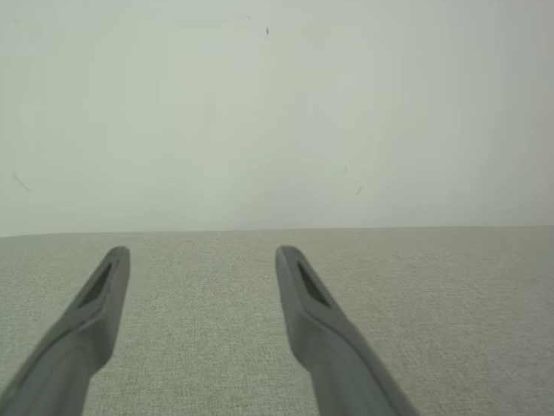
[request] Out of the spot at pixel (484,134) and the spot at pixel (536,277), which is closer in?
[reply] The spot at pixel (536,277) is closer.
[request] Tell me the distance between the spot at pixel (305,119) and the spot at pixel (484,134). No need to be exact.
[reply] It's about 30 centimeters.
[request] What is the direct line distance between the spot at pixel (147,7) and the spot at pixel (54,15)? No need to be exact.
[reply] Best guess: 13 centimeters.
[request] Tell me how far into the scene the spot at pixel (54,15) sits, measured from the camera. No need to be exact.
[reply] It's roughly 45 centimeters from the lens.
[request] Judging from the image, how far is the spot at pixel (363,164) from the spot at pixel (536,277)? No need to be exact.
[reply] About 29 centimeters, straight-line.
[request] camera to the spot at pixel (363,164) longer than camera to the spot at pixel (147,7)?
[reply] Yes
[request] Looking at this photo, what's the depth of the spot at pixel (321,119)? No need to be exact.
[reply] 59 centimeters.
